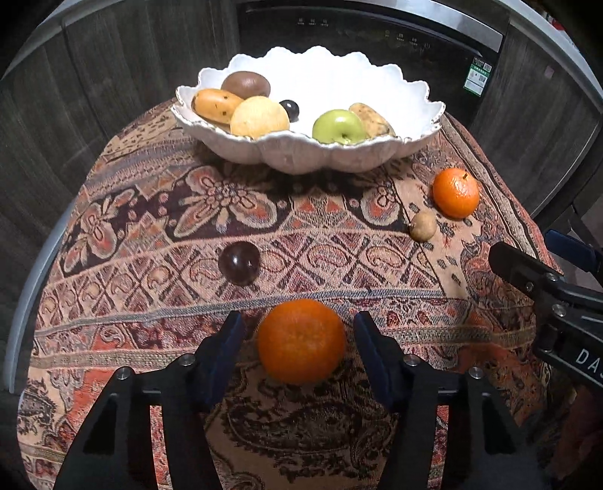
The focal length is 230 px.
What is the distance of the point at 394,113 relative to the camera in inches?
8.73

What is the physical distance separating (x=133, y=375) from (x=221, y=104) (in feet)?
0.758

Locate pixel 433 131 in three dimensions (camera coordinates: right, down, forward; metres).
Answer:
(0.104, -0.096, 0.137)

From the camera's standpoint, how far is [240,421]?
0.348 feet

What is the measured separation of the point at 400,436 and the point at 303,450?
3.41 inches

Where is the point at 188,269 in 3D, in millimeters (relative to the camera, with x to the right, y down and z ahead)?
(-78, 10, 152)

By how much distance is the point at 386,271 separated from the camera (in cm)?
15.5

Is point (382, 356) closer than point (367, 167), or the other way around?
point (382, 356)

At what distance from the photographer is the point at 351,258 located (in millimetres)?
160

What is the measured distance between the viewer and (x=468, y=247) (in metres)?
0.163

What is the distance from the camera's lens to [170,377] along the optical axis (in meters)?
0.063

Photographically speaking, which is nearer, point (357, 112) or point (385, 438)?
point (385, 438)

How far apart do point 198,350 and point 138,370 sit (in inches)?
3.41

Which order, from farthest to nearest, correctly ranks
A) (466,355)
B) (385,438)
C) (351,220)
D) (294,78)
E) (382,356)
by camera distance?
(294,78) > (351,220) > (466,355) > (385,438) > (382,356)

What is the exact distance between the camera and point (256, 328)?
0.136 m

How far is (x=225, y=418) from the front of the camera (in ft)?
0.349

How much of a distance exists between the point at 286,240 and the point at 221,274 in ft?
0.171

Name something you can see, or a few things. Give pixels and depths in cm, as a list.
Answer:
- orange (301, 345): 10.0 cm
- dark plum (240, 262): 13.8 cm
- small tan fruit (422, 225): 15.6 cm
- white scalloped bowl (339, 154): 14.0 cm
